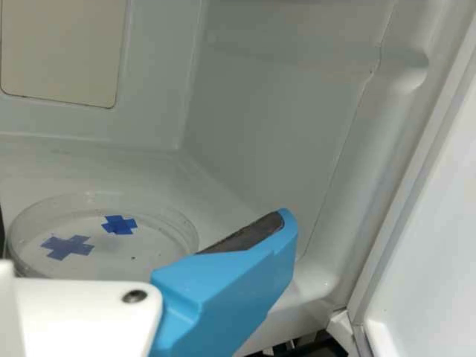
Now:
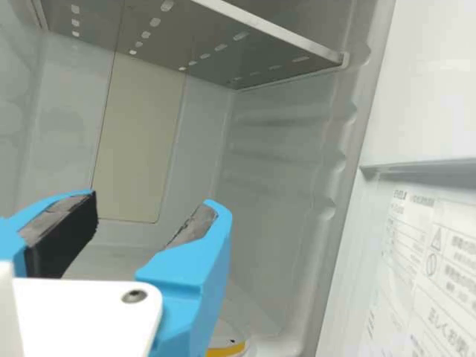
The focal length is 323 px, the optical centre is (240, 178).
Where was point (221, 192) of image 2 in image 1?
[205, 67]
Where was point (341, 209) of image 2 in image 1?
[439, 70]
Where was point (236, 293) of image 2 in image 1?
[232, 204]
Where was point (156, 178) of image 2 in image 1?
[107, 40]
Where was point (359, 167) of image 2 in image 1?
out of view
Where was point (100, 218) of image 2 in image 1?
[26, 96]
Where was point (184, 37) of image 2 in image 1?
out of view
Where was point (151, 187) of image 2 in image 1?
[100, 53]
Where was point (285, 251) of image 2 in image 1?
[316, 146]
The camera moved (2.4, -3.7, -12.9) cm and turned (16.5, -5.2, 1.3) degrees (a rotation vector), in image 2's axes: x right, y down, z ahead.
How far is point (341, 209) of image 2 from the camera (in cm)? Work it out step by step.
Same point in image 1: (439, 70)
Lens distortion: small
Corrected for the turn = (439, 70) rotated by (-16.5, 5.2, -1.3) degrees = (468, 159)
Parallax in x = 468 - 341 = 127 px
Pixels from centre = 468 - 240 = 228 px
Depth = (focal length * move right - pixels from centre * move ahead) / parallax = (323 * 2.4 - 228 * (-12.9)) / 127 = (775.2 - (-2941.2)) / 127 = 3716.4 / 127 = 29.3 cm
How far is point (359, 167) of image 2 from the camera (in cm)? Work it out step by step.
Same point in image 1: out of view, so can't triangulate
Depth: about 26.3 cm
